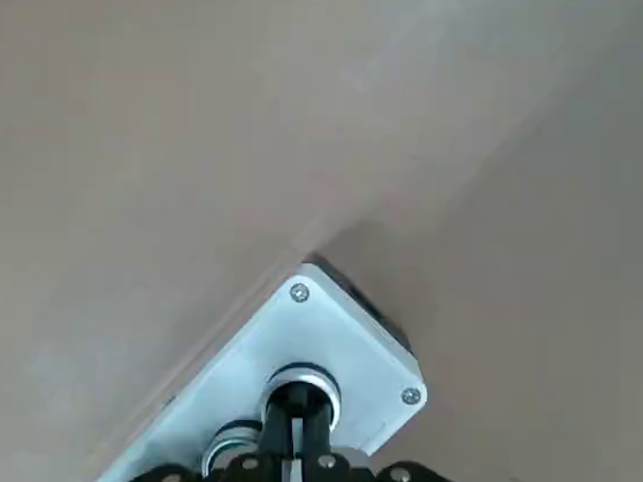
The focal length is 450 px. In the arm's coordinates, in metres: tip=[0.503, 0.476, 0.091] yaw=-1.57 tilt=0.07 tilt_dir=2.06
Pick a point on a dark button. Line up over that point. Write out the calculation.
Dark button: pixel (299, 384)
Where the gripper would land: (320, 347)
Gap right in the picture: about -0.001 m
Gap up in the picture: about 0.011 m (measured parallel to the ground, though from here the point appears below the landing spot)
Picture right, in the arm's axes = (cos(yaw), sin(yaw)) = (cos(-1.57), sin(-1.57)) = (0.001, -1.000)
Picture up, in the arm's axes = (-sin(yaw), cos(yaw)) = (1.000, 0.001)
Move = gap right * picture right + gap up * picture up = -0.001 * (0.001, -1.000) + 0.011 * (1.000, 0.001) = (0.011, 0.001) m
New position = tip + move = (0.503, 0.476) + (0.011, 0.001) = (0.514, 0.477) m
Distance to move = sqrt(0.011^2 + 0.001^2) = 0.011 m
Lined up before moving (within 0.02 m)? 0.011 < 0.02, so yes
